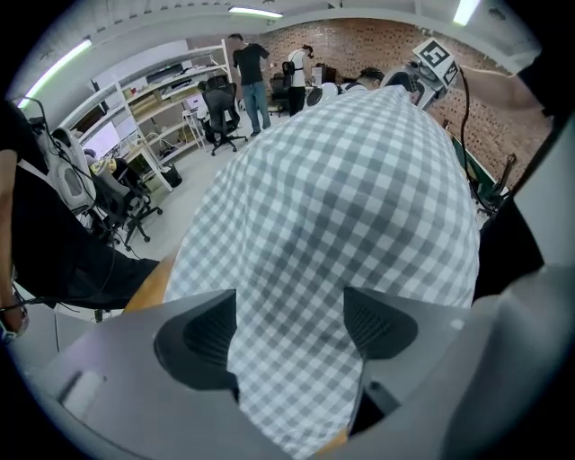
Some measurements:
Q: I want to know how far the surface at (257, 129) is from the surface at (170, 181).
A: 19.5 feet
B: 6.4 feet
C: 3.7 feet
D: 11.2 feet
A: B
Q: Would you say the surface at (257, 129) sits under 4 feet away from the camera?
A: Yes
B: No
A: B
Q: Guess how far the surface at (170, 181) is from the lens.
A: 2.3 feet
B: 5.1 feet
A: B
